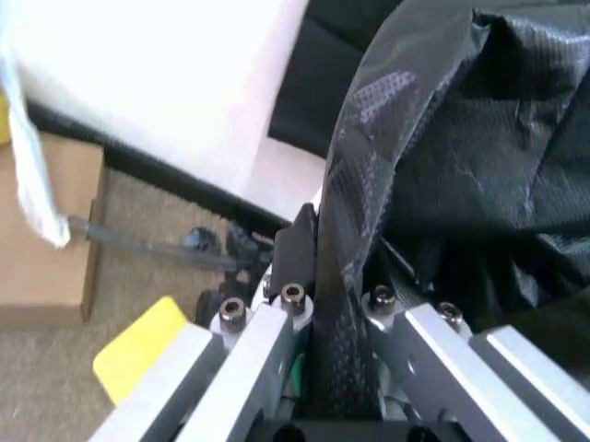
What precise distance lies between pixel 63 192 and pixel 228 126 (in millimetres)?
228

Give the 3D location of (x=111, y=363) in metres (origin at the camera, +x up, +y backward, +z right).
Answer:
(-0.130, -0.368, -0.228)

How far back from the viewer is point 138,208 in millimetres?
491

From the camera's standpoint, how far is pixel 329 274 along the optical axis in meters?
0.092

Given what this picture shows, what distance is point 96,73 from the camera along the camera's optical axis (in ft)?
1.299

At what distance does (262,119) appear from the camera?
427 millimetres

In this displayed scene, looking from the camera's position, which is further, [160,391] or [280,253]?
[280,253]

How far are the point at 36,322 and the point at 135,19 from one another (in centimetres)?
29.7

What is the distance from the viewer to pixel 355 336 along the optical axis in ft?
0.277

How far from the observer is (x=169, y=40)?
1.195ft

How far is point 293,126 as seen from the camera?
37.6cm

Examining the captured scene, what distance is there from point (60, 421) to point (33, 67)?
1.118ft

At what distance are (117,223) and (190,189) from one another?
0.389 feet

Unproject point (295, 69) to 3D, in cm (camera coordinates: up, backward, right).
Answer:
(13.1, -33.7, 0.1)

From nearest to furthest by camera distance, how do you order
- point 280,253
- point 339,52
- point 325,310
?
point 325,310
point 280,253
point 339,52

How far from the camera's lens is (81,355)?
0.373m

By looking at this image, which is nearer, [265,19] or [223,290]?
[265,19]
